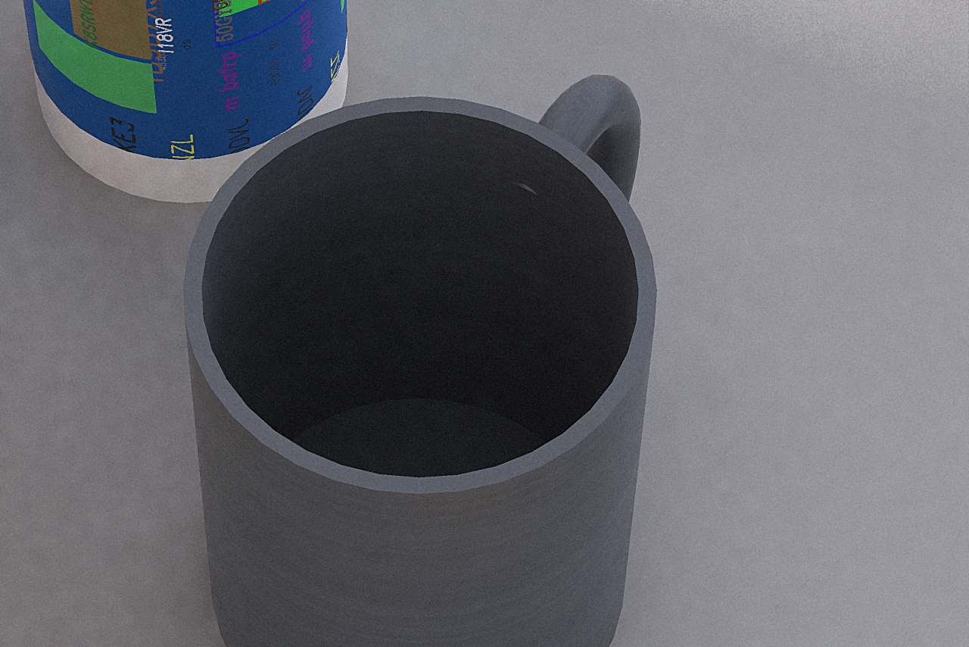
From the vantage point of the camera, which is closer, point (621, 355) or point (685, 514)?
point (621, 355)

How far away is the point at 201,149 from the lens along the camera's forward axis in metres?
0.680

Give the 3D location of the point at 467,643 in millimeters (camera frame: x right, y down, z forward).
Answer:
(-3, 55, 594)

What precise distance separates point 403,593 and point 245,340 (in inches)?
2.54

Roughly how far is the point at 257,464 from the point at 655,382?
134mm

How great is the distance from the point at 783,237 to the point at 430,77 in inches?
3.17

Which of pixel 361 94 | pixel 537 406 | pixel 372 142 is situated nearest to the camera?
pixel 372 142

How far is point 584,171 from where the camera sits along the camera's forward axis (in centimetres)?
58.2

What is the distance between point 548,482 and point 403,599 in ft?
0.123

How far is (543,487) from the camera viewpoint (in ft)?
1.830

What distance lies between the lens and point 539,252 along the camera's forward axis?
0.612m

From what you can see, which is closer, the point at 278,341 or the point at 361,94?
the point at 278,341

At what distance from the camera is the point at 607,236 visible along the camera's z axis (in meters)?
0.587

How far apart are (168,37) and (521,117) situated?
0.300 feet

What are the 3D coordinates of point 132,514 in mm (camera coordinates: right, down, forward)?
(-67, 36, 657)

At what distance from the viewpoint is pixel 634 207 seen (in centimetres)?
69.7

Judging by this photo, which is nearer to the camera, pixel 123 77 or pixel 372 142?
pixel 372 142

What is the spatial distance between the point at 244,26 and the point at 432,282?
6.3 centimetres

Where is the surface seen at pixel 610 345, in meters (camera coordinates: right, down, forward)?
(0.022, 0.004, 0.608)

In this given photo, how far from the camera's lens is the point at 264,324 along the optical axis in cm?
62.0

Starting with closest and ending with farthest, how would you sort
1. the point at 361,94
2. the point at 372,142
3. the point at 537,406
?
the point at 372,142 → the point at 537,406 → the point at 361,94

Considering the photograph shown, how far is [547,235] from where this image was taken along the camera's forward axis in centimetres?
60.6

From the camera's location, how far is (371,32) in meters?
0.719
